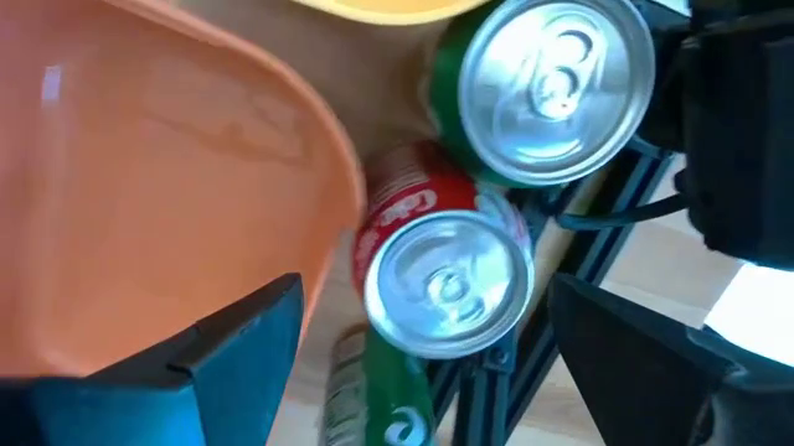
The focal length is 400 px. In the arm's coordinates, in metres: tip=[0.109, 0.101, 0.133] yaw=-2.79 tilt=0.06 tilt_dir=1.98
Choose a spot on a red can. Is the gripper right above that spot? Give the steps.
Red can: at (442, 279)
Going straight down, the gripper lands at: (428, 250)
Offset right in the picture ≈ 0.005 m
Offset up in the picture ≈ -0.012 m
Picture right, in the arm's axes = (cos(yaw), sin(yaw)) = (cos(-2.79), sin(-2.79)) = (-0.939, -0.344)
Picture up, in the arm's axes = (-sin(yaw), cos(yaw)) = (0.344, -0.939)
Move = offset right × picture right + offset up × picture up = 0.005 × (-0.939, -0.344) + (-0.012) × (0.344, -0.939) = (-0.009, 0.010) m
Goal = tip + move = (0.109, 0.101) + (-0.009, 0.010) = (0.100, 0.111) m
Length of the move = √((-0.009)² + 0.010²) = 0.013 m
Lined up (within 0.02 m)? 0.013 < 0.02, so yes
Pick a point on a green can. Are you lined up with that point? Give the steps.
Green can: at (545, 81)
Going straight down, the gripper lands at: (428, 250)
Offset right in the picture ≈ 0.032 m
Offset up in the picture ≈ 0.052 m
Picture right, in the arm's axes = (cos(yaw), sin(yaw)) = (cos(-2.79), sin(-2.79)) = (-0.939, -0.344)
Picture up, in the arm's axes = (-sin(yaw), cos(yaw)) = (0.344, -0.939)
Move = offset right × picture right + offset up × picture up = 0.032 × (-0.939, -0.344) + 0.052 × (0.344, -0.939) = (-0.012, -0.060) m
Goal = tip + move = (0.109, 0.101) + (-0.012, -0.060) = (0.097, 0.041) m
Length of the move = √((-0.012)² + (-0.060)²) = 0.061 m
Lined up (within 0.02 m)? 0.061 ≥ 0.02, so no
